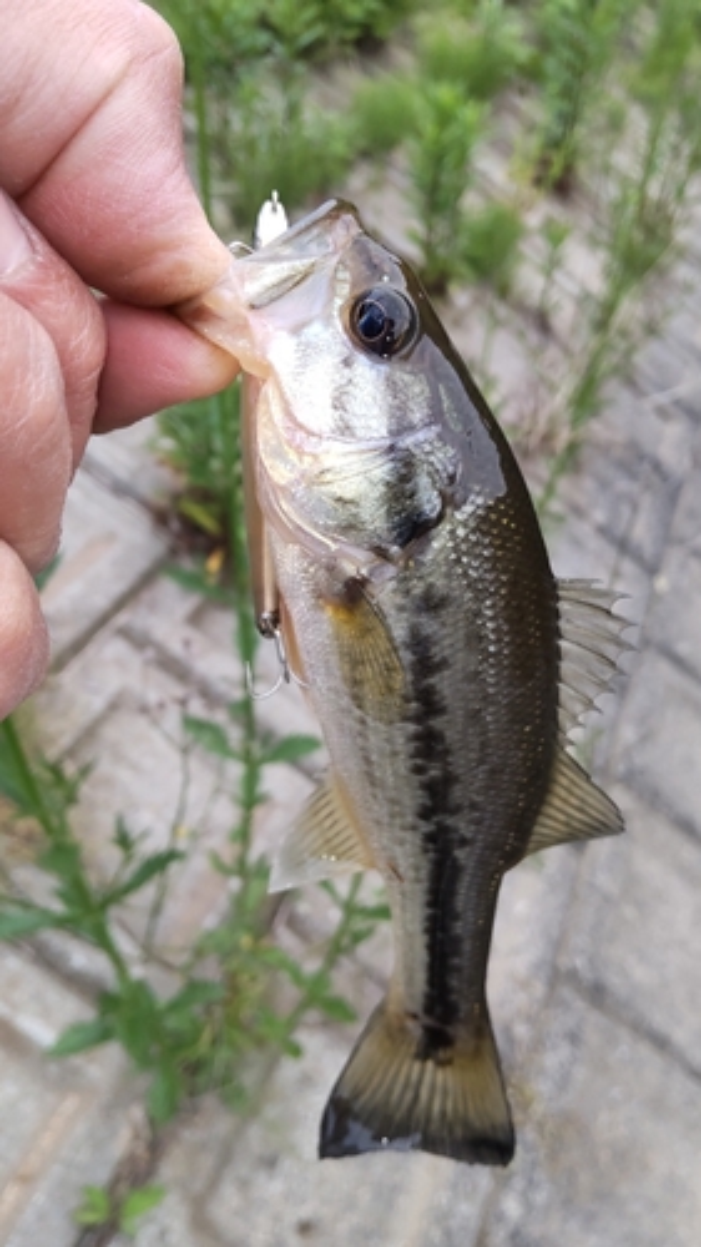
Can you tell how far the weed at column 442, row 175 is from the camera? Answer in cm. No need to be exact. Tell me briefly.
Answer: Depth: 145 centimetres.
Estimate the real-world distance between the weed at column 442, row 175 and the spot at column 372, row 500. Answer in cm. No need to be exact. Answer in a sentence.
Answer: They're about 86 centimetres apart.
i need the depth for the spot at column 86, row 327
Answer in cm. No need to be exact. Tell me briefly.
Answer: About 61 centimetres from the camera.
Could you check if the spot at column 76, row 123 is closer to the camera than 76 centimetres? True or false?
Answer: True.
